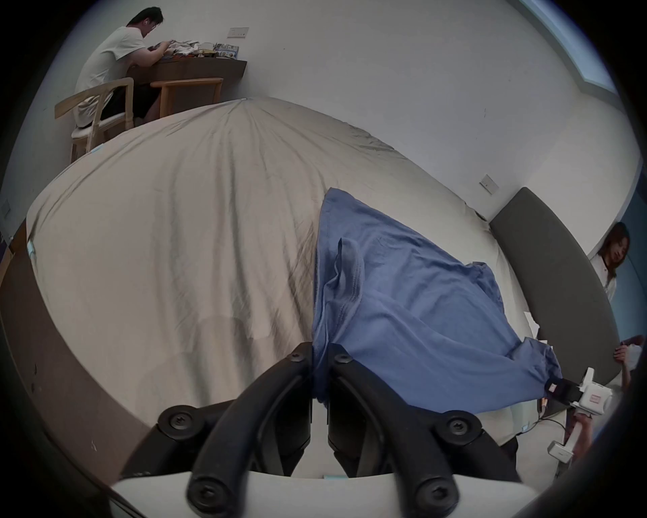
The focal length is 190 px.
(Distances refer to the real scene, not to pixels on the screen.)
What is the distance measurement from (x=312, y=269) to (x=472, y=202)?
1577 millimetres

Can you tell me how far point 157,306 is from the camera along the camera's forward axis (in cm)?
15.3

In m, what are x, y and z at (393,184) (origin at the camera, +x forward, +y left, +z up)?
(0.613, -0.244, 0.263)

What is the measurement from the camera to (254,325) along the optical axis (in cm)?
18.9

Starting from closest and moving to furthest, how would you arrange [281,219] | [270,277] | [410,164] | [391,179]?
[270,277]
[281,219]
[391,179]
[410,164]

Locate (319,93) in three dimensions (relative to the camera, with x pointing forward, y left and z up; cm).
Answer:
(94.0, 3.0, 108.3)

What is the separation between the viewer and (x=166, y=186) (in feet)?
0.794

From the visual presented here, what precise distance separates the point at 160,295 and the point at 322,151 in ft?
1.888

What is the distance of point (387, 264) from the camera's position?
0.315 m

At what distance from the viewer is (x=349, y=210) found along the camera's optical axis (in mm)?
369

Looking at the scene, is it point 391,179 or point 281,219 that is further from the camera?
point 391,179

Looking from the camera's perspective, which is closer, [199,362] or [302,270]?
[199,362]

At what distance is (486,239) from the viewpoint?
2.793 feet

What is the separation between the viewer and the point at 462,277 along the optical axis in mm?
404

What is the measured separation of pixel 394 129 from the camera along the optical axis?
1013mm

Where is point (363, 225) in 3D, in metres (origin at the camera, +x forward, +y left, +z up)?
(0.356, -0.075, 0.066)

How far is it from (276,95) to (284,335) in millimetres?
1478

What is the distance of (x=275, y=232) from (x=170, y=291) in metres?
0.167

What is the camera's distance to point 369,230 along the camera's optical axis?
35.3cm

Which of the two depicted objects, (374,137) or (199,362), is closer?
(199,362)

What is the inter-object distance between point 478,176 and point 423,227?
44.38 inches

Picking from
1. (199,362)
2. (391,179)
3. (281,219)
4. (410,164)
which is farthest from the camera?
(410,164)
